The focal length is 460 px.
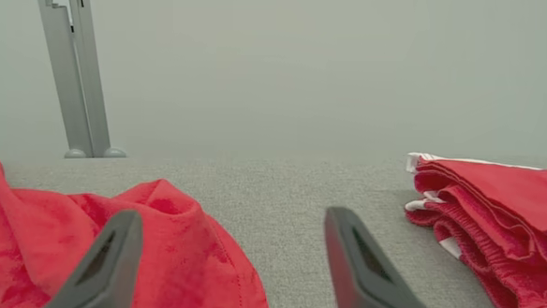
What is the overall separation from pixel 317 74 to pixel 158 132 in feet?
0.89

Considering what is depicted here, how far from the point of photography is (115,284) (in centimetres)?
8.1

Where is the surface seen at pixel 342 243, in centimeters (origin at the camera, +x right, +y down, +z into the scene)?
(1.4, 1.8, 9.5)

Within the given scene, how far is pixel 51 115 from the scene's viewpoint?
73.1 cm

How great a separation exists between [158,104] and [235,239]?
0.47 m

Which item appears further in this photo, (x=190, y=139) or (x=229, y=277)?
(x=190, y=139)

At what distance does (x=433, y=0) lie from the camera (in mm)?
709

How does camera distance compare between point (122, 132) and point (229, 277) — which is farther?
point (122, 132)

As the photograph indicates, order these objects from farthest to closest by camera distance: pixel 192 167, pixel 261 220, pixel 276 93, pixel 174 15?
pixel 276 93
pixel 174 15
pixel 192 167
pixel 261 220

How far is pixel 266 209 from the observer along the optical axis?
1.185ft

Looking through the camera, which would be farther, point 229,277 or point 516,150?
point 516,150

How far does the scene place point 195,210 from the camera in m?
0.25

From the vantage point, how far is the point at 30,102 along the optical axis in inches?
28.34

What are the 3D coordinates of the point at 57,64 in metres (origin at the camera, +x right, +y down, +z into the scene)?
(-0.339, -0.142, 0.698)

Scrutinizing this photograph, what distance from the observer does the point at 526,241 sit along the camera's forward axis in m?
0.27

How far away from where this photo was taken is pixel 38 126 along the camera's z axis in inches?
29.04

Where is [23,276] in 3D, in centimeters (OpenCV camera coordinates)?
(-14.6, 7.2, 25.0)

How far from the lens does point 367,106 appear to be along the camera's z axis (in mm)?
770

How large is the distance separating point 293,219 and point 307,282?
0.07 meters

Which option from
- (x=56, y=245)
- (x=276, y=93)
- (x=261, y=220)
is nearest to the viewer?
(x=56, y=245)

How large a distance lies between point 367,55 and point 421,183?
411mm

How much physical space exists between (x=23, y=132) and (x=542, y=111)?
0.85 metres

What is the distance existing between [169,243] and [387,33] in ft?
1.92
